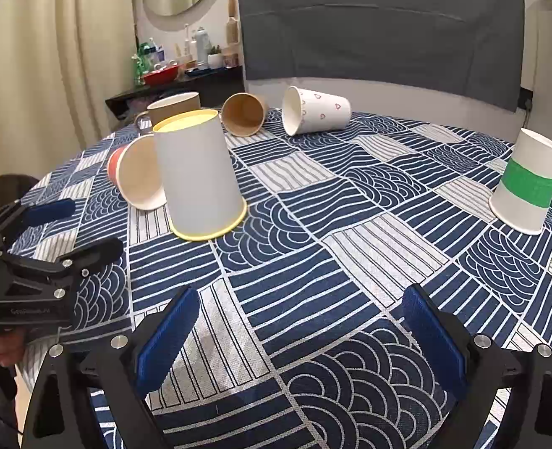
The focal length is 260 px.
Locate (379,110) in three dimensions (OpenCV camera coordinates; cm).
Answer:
(40.1, -44.7, 89.0)

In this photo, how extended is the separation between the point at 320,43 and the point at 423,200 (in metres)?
0.895

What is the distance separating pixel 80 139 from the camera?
92.8cm

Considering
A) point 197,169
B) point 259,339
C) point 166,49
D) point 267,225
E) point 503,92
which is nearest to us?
point 259,339

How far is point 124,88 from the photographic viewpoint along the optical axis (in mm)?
1073

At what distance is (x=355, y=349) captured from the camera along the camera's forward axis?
12.6 centimetres

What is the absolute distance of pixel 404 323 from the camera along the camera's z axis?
0.133 m

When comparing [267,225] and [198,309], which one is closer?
[198,309]

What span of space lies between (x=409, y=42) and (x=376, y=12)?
16.6cm

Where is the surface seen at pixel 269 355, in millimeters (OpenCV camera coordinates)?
(-5, 72, 130)

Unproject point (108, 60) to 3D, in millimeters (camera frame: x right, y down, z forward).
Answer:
(-883, -815, 913)

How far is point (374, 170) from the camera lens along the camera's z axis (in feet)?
0.914

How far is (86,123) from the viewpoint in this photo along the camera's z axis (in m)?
0.925

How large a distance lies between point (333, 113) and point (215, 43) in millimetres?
980

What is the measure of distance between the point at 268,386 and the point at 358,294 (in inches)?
3.14

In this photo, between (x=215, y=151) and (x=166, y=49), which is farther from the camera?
(x=166, y=49)

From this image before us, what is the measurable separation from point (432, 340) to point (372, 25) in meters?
1.023

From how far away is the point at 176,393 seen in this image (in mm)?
112

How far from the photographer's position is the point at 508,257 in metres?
0.153

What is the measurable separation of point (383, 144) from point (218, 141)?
25.5 cm

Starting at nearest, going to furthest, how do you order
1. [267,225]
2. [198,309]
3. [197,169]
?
[198,309]
[197,169]
[267,225]

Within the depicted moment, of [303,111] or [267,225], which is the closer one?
[267,225]

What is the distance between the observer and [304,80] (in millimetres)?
939
